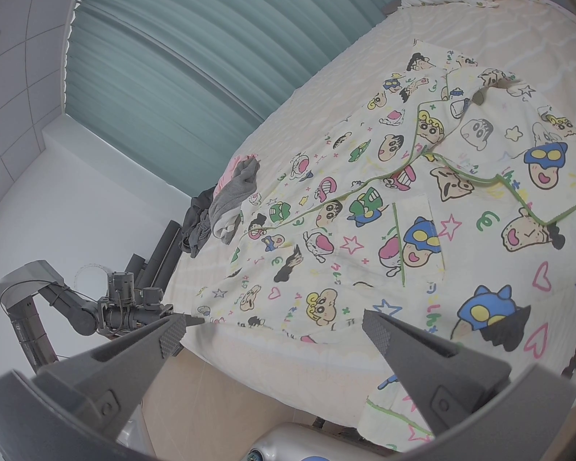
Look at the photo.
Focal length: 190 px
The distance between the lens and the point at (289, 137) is 62.8 cm.
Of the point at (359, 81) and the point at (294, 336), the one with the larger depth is the point at (359, 81).
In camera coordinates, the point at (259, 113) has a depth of 150.5 cm.
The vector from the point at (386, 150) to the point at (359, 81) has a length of 36.6 cm.
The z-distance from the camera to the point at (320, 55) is 106.5 cm.
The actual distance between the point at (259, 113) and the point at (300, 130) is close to 121.7 cm.
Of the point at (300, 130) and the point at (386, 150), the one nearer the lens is the point at (386, 150).
